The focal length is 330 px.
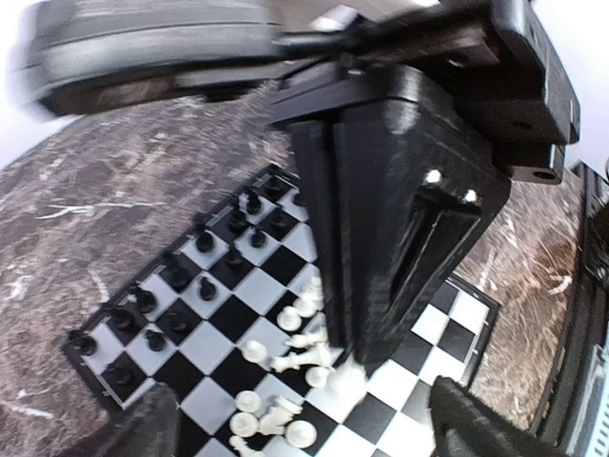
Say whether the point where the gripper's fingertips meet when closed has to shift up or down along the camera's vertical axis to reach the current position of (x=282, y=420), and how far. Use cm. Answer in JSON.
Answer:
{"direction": "down", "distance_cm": 7.3}

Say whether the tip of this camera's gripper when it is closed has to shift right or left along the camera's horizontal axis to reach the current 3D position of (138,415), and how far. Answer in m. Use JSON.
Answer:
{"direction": "left", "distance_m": 0.044}

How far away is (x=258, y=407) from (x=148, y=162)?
0.305 m

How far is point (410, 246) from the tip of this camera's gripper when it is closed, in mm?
60

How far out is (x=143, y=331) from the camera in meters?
0.230

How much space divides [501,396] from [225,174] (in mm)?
363

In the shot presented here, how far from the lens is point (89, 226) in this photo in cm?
30.5

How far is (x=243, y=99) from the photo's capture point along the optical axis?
0.460 meters

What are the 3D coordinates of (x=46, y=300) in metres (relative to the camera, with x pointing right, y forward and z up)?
(-0.244, 0.249, -0.069)

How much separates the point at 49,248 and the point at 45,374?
140 mm

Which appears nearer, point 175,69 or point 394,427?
point 175,69

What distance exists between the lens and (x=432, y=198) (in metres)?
0.089

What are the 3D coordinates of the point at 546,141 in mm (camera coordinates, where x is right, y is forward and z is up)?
(71, 71, 25)

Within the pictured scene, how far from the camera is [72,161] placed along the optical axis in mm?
365

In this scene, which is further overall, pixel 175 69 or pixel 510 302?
pixel 510 302

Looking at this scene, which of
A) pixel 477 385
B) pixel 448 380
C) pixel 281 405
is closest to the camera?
pixel 448 380

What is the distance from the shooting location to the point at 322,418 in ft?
0.664

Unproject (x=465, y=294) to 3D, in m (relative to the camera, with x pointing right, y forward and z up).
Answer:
(0.155, 0.268, -0.059)

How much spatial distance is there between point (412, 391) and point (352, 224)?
0.194 m

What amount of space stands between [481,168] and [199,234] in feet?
0.801

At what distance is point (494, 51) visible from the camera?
0.053m

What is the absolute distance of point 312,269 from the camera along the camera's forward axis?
0.902 feet

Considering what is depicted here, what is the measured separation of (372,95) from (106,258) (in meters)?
0.303

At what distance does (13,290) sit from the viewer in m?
0.249

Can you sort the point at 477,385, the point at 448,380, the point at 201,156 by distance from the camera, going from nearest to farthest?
the point at 448,380
the point at 477,385
the point at 201,156

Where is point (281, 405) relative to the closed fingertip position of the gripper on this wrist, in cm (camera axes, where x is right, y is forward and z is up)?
(-1.2, 10.1, -6.1)

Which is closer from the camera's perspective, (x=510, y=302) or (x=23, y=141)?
(x=510, y=302)
